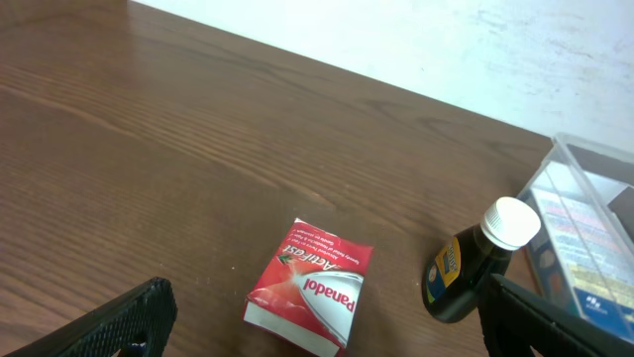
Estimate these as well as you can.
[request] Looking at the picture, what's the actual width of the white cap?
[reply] Roughly 3.0 centimetres.
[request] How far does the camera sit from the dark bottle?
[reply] Close to 22.3 centimetres.
